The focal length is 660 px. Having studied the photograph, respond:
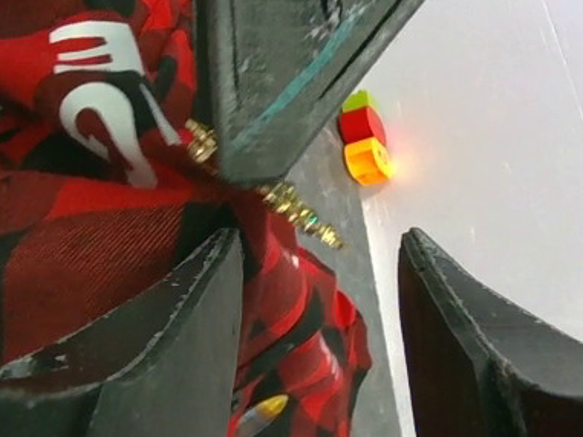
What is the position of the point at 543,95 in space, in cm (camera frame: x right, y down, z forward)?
(25.3, -12.3, 63.9)

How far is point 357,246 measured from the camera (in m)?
0.67

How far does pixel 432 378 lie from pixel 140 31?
1.340ft

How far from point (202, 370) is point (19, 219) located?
86mm

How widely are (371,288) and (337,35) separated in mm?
553

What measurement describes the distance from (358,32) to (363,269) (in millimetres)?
547

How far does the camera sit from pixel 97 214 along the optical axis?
157 mm

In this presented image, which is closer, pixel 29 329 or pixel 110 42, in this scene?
pixel 29 329

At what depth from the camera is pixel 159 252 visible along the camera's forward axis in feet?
0.50

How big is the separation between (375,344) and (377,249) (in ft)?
0.34

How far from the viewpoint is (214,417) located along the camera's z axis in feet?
0.35

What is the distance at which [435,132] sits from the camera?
27.62 inches

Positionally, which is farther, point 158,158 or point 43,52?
point 43,52

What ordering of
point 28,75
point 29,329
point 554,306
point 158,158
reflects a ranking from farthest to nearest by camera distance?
1. point 554,306
2. point 28,75
3. point 158,158
4. point 29,329

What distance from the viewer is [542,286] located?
0.61m

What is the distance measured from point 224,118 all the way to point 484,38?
2.075 ft

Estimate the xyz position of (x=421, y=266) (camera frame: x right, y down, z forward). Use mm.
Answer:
(23, 8, 115)

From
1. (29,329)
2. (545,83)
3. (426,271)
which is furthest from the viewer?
(545,83)

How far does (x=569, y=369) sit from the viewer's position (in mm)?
71

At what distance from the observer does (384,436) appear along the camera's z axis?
60.2 cm

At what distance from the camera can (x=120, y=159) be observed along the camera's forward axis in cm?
18.6

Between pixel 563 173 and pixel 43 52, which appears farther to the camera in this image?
pixel 563 173

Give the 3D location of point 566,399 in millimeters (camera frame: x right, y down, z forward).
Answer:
(18, 12, 43)
